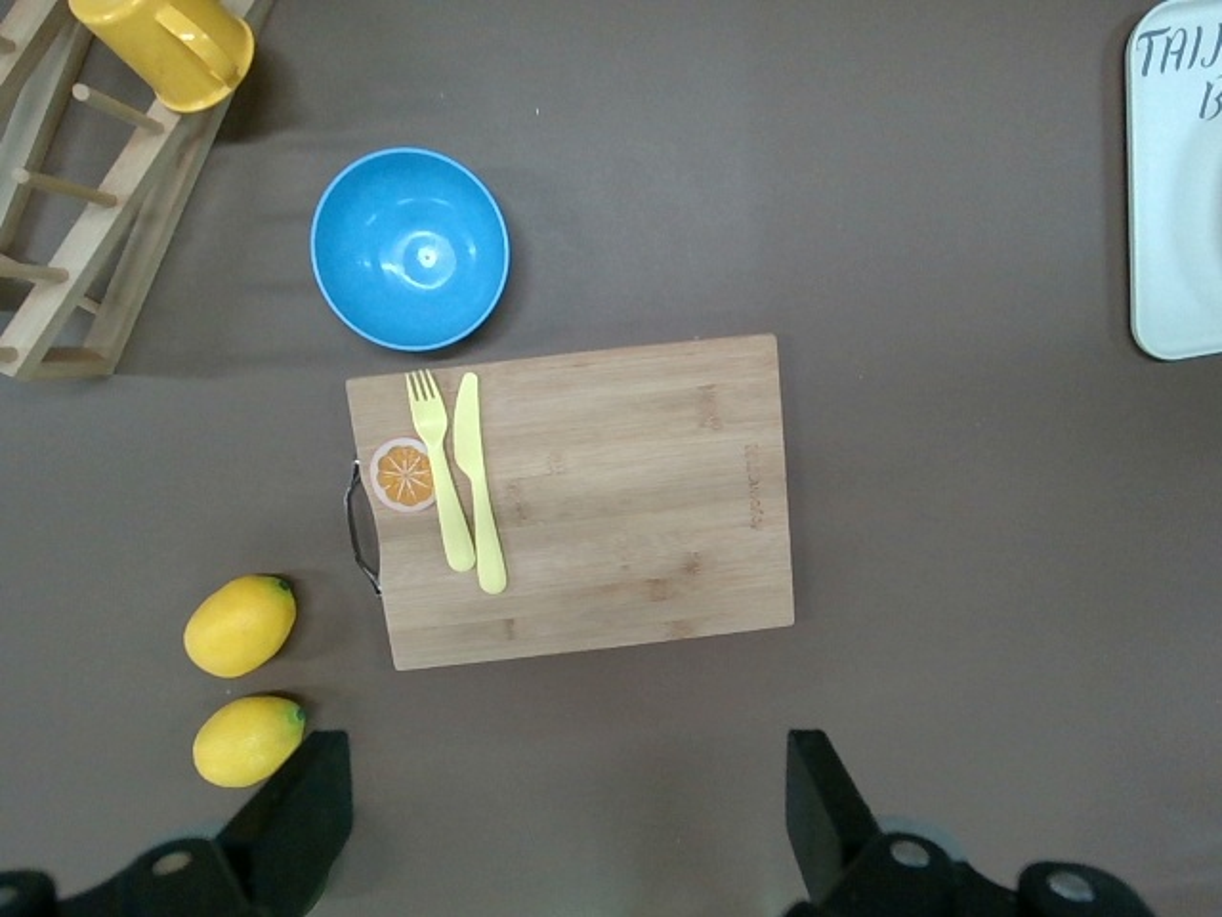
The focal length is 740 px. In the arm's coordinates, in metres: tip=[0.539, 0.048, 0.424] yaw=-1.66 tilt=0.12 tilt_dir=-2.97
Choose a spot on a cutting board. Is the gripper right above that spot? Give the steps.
Cutting board: pixel (638, 457)
Where the gripper would land: (586, 437)
Offset right in the image ~ 0.040 m
Offset up in the image ~ -0.017 m
Image right, in the arm's axes = (cos(yaw), sin(yaw)) = (cos(-1.66), sin(-1.66)) = (-0.089, -0.996)
Image up, in the arm's axes = (-sin(yaw), cos(yaw)) = (0.996, -0.089)
Move = offset right * image right + offset up * image up = 0.040 * (-0.089, -0.996) + (-0.017) * (0.996, -0.089) = (-0.020, -0.038) m
New position = tip + move = (0.539, 0.048) + (-0.020, -0.038) = (0.519, 0.010) m
Length of the move = sqrt((-0.020)**2 + (-0.038)**2) = 0.043 m
Lined up (within 0.02 m)? 0.043 >= 0.02, so no
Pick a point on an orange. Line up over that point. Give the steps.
Orange: pixel (401, 467)
Where the gripper would land: (586, 437)
Offset right in the image ~ -0.141 m
Offset up in the image ~ -0.018 m
Image right, in the arm's axes = (cos(yaw), sin(yaw)) = (cos(-1.66), sin(-1.66)) = (-0.089, -0.996)
Image up, in the arm's axes = (-sin(yaw), cos(yaw)) = (0.996, -0.089)
Move = offset right * image right + offset up * image up = -0.141 * (-0.089, -0.996) + (-0.018) * (0.996, -0.089) = (-0.005, 0.142) m
New position = tip + move = (0.539, 0.048) + (-0.005, 0.142) = (0.534, 0.190) m
Length of the move = sqrt((-0.005)**2 + 0.142**2) = 0.142 m
Lined up before the move (within 0.02 m)? 0.142 >= 0.02, so no
